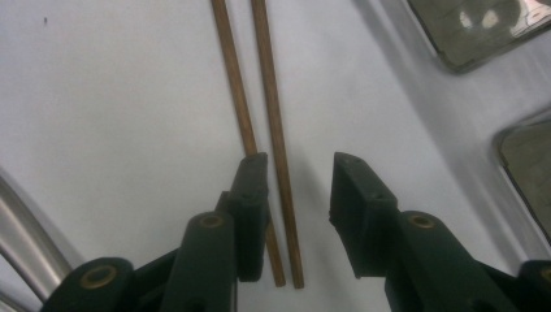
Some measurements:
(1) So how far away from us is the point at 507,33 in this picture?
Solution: Close to 4.2 inches.
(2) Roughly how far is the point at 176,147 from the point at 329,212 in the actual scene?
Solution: My estimate is 2.9 inches.
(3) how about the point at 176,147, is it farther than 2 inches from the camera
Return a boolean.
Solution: true
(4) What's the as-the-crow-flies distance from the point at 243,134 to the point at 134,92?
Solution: Around 2.1 inches, point to point.
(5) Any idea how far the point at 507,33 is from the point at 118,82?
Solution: Just about 6.3 inches.
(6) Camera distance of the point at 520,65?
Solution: I'd estimate 5.4 inches.
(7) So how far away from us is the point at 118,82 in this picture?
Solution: Estimated at 5.0 inches.
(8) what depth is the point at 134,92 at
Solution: The point at 134,92 sits about 5.0 inches away.
